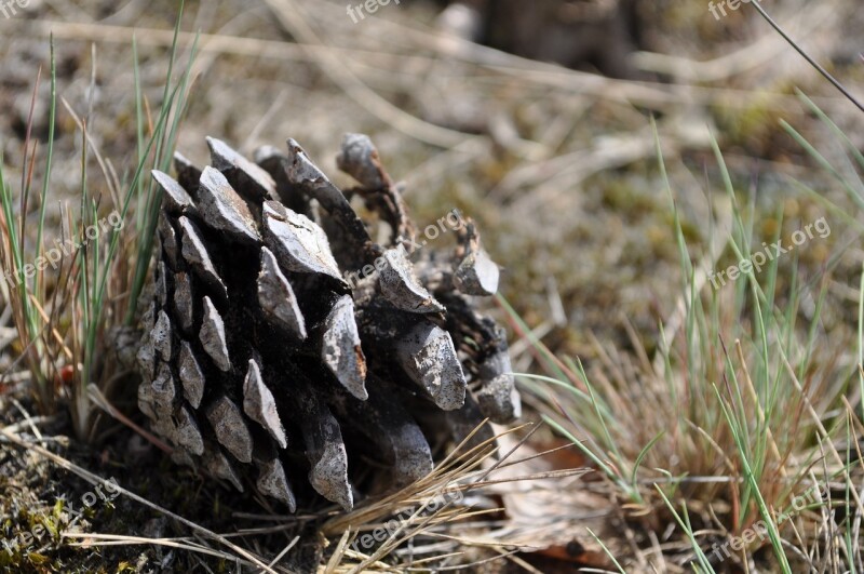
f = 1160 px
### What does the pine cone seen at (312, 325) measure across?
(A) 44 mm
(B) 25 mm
A

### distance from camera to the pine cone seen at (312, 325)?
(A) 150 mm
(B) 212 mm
A

